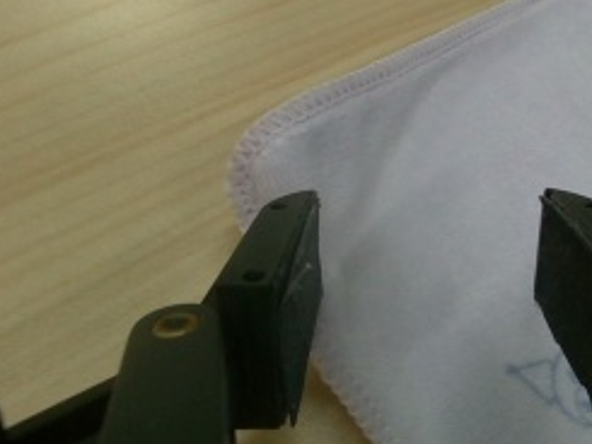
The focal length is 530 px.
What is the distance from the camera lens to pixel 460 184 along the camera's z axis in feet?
0.458

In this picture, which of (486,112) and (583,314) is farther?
(486,112)

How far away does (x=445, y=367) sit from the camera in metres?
0.107

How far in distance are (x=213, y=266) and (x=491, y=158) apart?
0.279ft

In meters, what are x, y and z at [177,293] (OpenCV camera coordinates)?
(-0.026, 0.016, 0.127)

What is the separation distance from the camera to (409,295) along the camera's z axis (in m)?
0.117

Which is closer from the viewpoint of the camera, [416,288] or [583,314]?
[583,314]

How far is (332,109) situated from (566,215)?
0.253 feet

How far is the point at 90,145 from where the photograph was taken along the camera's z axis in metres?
0.143

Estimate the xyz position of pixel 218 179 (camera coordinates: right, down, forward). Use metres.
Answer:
(-0.019, -0.011, 0.140)

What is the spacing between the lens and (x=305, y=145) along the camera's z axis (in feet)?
0.446

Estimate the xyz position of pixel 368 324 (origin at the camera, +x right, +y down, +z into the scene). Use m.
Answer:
(0.016, 0.022, 0.112)

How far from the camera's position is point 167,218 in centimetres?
13.5

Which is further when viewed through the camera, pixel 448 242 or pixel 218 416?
pixel 448 242

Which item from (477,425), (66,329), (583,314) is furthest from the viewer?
(66,329)

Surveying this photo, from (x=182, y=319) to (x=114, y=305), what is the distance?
5.8cm

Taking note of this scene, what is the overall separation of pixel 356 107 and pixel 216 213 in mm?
49

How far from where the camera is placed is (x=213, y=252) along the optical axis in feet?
0.433

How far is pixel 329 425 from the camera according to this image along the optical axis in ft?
0.367

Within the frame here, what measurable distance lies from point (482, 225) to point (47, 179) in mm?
109

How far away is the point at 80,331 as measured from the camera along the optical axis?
12.2 centimetres

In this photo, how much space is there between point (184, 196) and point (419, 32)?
97 millimetres

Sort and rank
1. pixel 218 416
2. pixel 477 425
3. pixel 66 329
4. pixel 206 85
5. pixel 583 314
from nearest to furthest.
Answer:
pixel 218 416 < pixel 583 314 < pixel 477 425 < pixel 66 329 < pixel 206 85
